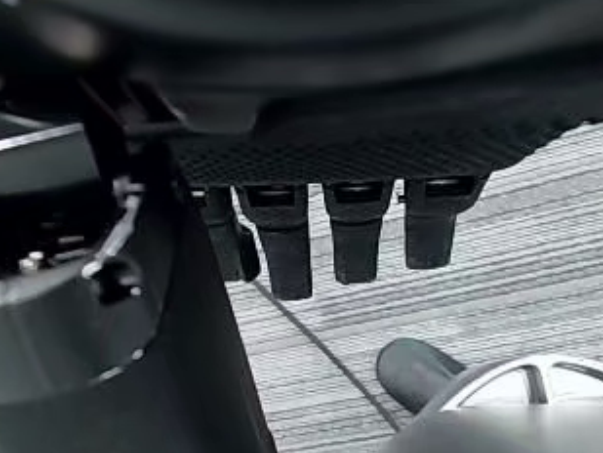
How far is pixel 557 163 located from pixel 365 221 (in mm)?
493

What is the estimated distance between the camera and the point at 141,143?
0.206 feet

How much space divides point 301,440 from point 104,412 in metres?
0.533

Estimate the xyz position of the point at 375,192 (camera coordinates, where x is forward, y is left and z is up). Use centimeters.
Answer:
(11.7, -1.4, 0.6)

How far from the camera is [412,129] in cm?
6.8

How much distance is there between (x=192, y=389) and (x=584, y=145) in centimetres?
58.6

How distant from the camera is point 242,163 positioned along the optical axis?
7.4 cm

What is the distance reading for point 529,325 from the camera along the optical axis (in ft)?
1.785

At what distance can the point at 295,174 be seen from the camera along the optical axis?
78 millimetres

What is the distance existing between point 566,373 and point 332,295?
347 millimetres

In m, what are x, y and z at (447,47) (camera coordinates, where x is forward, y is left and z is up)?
(0.055, -0.012, 0.015)

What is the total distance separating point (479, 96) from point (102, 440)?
0.165 ft

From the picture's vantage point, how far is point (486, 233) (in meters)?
0.568

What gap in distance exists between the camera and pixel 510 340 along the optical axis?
0.543 metres

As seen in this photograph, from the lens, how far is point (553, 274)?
0.551m

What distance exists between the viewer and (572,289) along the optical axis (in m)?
0.546

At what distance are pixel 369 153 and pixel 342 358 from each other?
509 mm

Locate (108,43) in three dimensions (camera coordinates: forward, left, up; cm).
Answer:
(5.2, 1.6, 1.5)
